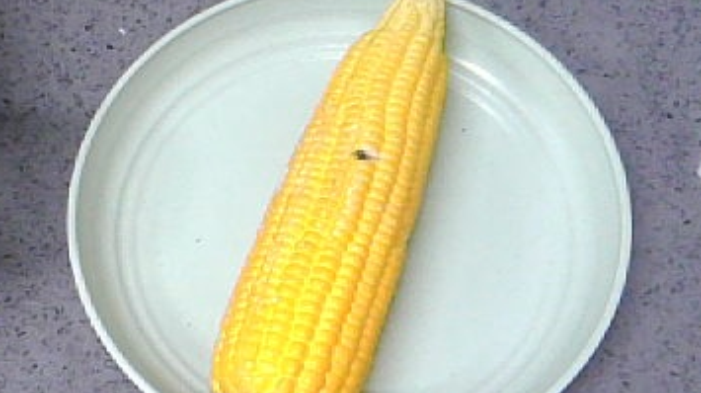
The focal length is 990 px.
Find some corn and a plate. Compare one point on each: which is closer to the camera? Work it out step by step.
Corn: at (314, 289), depth ≈ 31.3 cm
Plate: at (508, 295), depth ≈ 35.1 cm
Comparison: 31.3 < 35.1
Closer: corn
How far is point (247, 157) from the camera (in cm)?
38.1
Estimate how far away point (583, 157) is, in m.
0.355
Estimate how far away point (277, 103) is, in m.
0.388
